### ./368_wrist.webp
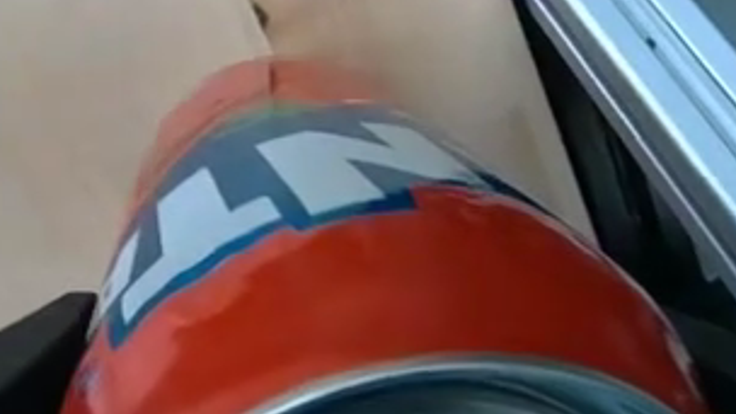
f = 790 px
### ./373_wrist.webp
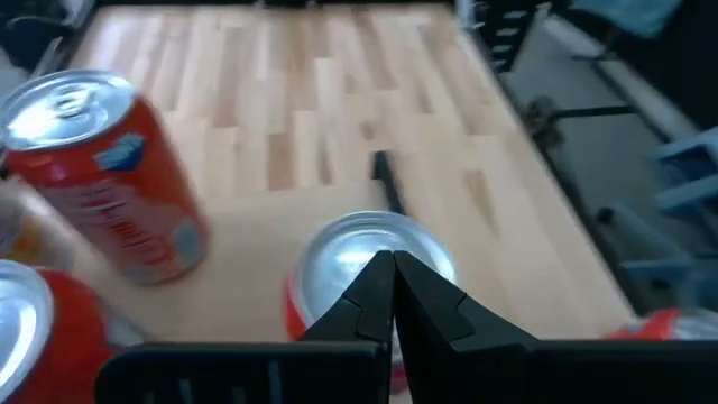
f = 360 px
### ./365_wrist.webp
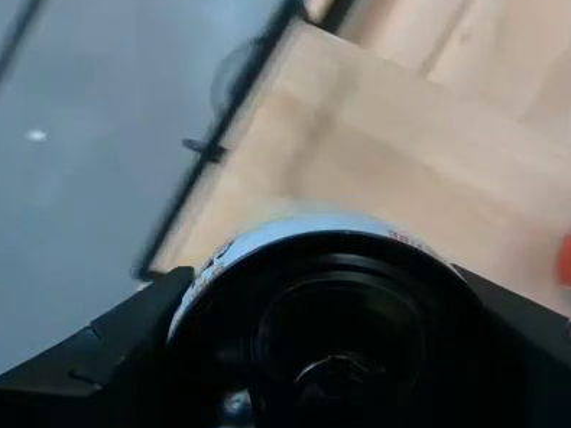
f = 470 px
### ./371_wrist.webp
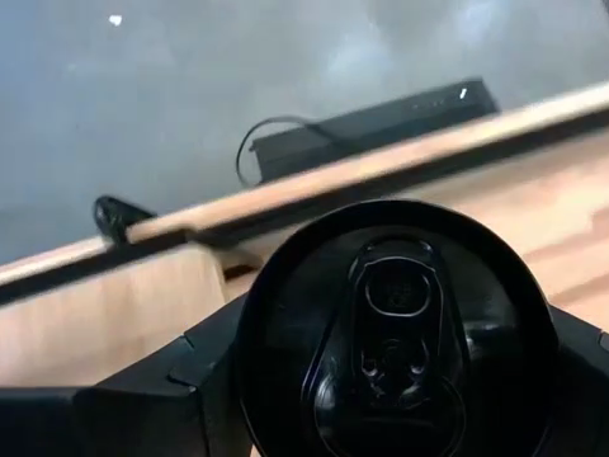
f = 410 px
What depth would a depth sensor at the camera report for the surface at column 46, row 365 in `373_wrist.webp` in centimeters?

around 10.5cm

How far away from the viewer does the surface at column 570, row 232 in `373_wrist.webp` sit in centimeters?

around 47.1cm

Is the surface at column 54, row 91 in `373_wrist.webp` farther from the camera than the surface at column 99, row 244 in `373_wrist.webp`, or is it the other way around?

the surface at column 99, row 244 in `373_wrist.webp`

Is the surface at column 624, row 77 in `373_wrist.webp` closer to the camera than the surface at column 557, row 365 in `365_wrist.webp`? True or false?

false

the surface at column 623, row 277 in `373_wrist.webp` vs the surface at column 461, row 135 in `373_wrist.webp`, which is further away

the surface at column 461, row 135 in `373_wrist.webp`

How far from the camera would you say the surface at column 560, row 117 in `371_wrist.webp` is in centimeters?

around 36.2cm

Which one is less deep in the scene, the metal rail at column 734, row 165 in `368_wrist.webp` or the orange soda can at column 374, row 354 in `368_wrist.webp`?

the orange soda can

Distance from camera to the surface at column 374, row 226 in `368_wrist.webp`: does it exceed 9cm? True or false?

false

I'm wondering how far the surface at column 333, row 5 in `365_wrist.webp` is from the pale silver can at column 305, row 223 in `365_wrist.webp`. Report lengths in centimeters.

around 42.0cm

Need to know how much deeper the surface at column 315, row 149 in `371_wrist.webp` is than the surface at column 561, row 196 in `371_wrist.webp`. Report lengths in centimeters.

around 41.7cm

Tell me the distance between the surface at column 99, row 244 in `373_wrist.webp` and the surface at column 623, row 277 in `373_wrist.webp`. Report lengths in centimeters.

around 52.5cm

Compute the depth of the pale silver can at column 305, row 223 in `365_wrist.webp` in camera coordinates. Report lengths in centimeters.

around 8.1cm

